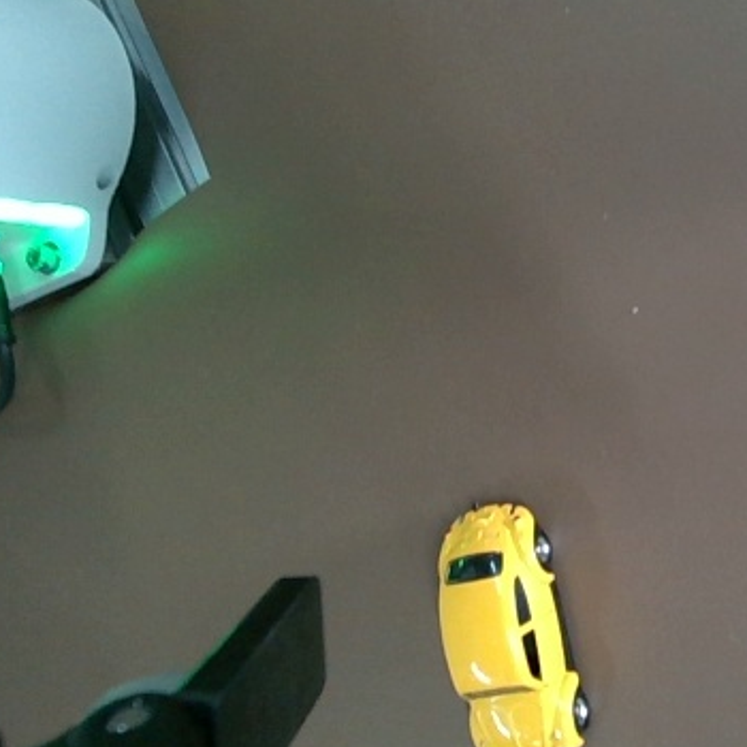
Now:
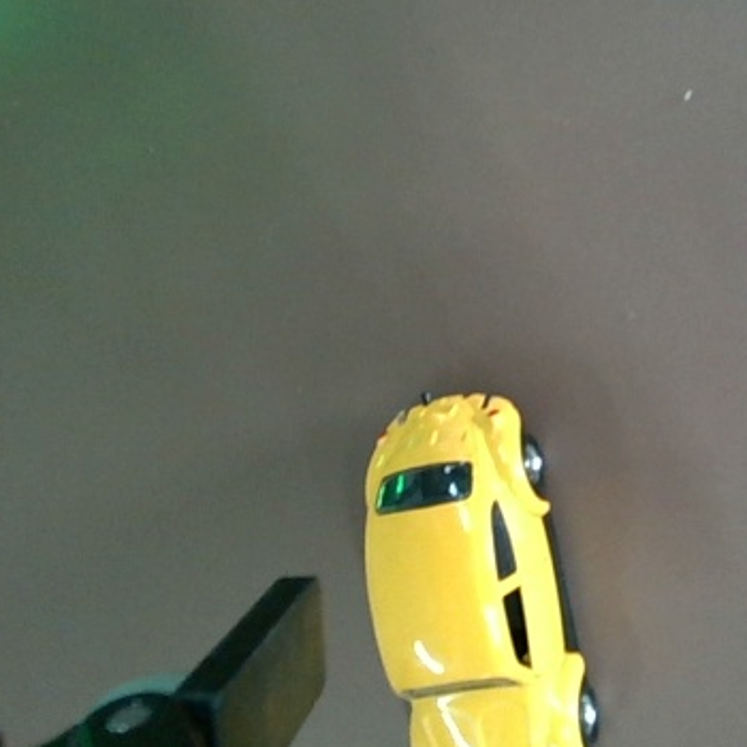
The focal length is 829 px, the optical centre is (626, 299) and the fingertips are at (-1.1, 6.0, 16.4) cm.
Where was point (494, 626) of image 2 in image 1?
[517, 654]
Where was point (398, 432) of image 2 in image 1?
[458, 529]
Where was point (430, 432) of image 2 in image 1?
[477, 531]
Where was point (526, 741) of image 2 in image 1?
[540, 727]
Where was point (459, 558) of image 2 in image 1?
[496, 611]
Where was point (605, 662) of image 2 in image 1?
[593, 677]
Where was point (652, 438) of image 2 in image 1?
[619, 532]
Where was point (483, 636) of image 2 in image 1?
[511, 660]
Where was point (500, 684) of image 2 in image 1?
[523, 690]
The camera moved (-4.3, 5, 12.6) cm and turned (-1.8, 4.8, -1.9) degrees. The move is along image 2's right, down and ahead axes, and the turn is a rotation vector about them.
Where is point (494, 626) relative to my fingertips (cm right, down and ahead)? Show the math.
Match in image 1: (517, 654)
Lens distortion: small
Corrected for the turn = (517, 654) rotated by (1.8, -4.8, 1.9) degrees = (436, 624)
Shift in x = 436 - 494 = -58 px
Pixels from centre = 436 - 626 = -190 px
Depth = (focal length * move right - pixels from centre * move ahead) / shift = (829 * (-4.3) - (-190) * 12.6) / (-58) = (-3564.7 - (-2394)) / (-58) = -1170.7 / (-58) = 20.2 cm
Right of the camera = (x - centre x) * depth / focal length = (494 - 626) * 20.2 / 829 = -3.2 cm
Down from the camera = (y - centre y) * depth / focal length = (626 - 299) * 20.2 / 829 = 8.0 cm
From the fingertips = (right, down, depth) - fingertips = (-3.2, 8.0, 20.2) - (-1.1, 6.0, 16.4) = (-2.1, 2.0, 3.8) cm
Would closing now pinch that exact spot? no
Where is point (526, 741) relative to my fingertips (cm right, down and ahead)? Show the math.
Match in image 1: (540, 727)
Lens distortion: small
Corrected for the turn = (540, 727) rotated by (1.8, -4.8, 1.9) degrees = (457, 696)
Shift in x = 457 - 526 = -69 px
Pixels from centre = 457 - 626 = -169 px
Depth = (focal length * move right - pixels from centre * move ahead) / shift = (829 * (-4.3) - (-169) * 12.6) / (-69) = (-3564.7 - (-2129.4)) / (-69) = -1435.3 / (-69) = 20.8 cm
Right of the camera = (x - centre x) * depth / focal length = (526 - 626) * 20.8 / 829 = -2.5 cm
Down from the camera = (y - centre y) * depth / focal length = (741 - 299) * 20.8 / 829 = 11.1 cm
From the fingertips = (right, down, depth) - fingertips = (-2.5, 11.1, 20.8) - (-1.1, 6.0, 16.4) = (-1.4, 5.1, 4.4) cm
Would closing now pinch that exact spot? no
